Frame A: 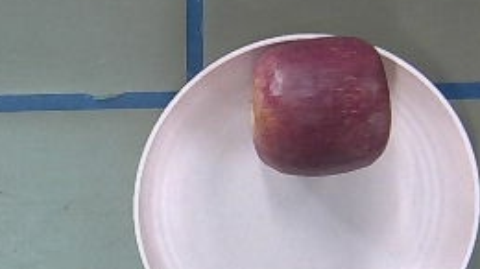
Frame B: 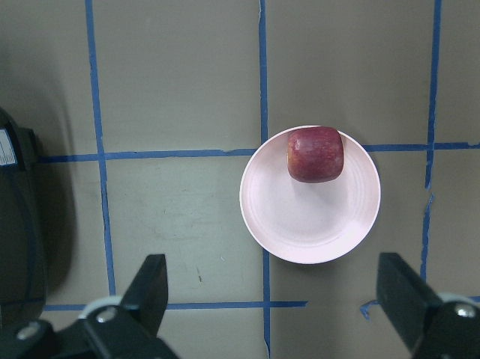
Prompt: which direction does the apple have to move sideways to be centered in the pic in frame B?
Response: left

